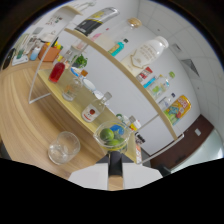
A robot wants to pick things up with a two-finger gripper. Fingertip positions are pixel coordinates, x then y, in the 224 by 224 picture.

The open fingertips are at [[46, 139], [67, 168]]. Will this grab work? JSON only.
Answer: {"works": false, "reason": "slips"}

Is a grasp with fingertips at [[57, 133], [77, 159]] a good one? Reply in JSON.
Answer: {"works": true}

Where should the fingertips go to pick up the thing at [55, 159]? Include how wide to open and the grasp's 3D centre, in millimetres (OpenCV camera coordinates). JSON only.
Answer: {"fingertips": [[54, 135], [77, 158]], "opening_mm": 85, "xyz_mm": [-117, 87, 184]}

